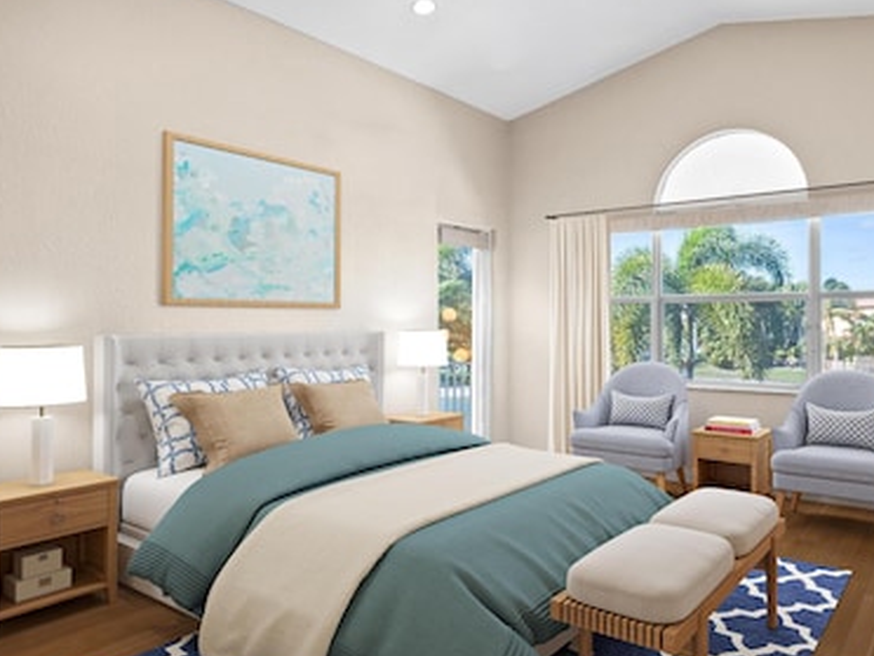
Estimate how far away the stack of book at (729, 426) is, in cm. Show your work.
Opposite edges: (705, 422), (763, 428)
True size: about 39.1 cm
Size in pixels = sqrt((763 - 705)^2 + (428 - 422)^2) = 58 px
Focal length: about 730 px
Depth = focal length * true size / size in pixels = 730 * 39.1 / 58 = 492.1 cm
